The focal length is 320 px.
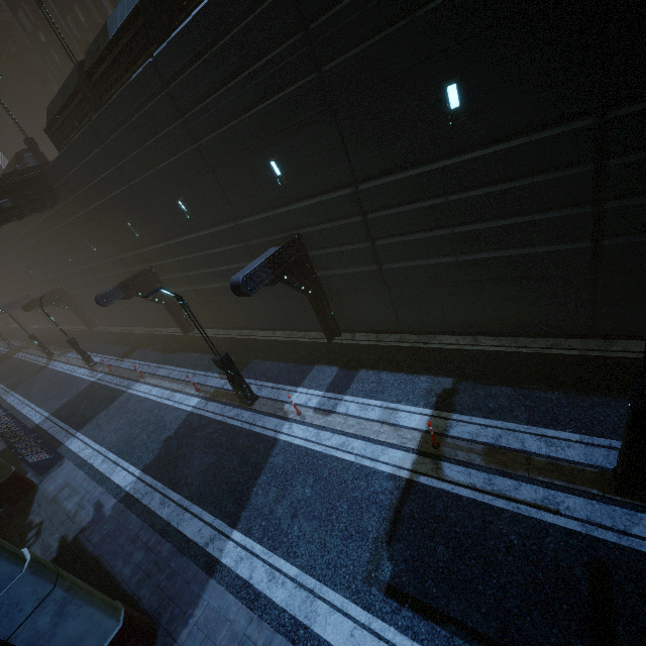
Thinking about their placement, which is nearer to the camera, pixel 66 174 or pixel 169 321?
pixel 66 174

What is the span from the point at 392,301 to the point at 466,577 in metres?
8.63

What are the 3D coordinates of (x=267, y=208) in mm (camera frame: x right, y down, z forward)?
(-2227, -4639, 13078)

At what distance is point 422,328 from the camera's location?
41.2 ft

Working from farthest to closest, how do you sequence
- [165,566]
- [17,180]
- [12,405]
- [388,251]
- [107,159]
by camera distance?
[12,405], [17,180], [107,159], [388,251], [165,566]

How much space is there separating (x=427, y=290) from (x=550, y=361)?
13.9 feet

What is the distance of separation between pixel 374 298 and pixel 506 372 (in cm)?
529

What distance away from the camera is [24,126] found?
37156 millimetres

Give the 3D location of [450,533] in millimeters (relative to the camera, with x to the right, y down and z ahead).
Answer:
(2673, 4406, 6762)

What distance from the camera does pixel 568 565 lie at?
5703 millimetres

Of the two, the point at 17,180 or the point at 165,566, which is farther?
the point at 17,180

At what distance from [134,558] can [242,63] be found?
577 inches

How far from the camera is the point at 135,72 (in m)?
12.3

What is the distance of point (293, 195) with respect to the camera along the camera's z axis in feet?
38.8

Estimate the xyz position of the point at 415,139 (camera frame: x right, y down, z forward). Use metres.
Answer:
(2.51, -4.99, 8.79)

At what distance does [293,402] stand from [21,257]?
3653 centimetres

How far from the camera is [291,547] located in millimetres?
7723

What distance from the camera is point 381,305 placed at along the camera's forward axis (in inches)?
508

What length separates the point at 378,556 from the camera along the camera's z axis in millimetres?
6902

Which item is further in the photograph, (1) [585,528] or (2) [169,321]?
(2) [169,321]

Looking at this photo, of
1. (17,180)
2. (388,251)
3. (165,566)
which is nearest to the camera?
(165,566)

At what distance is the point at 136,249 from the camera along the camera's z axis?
2041 centimetres

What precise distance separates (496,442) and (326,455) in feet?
15.0
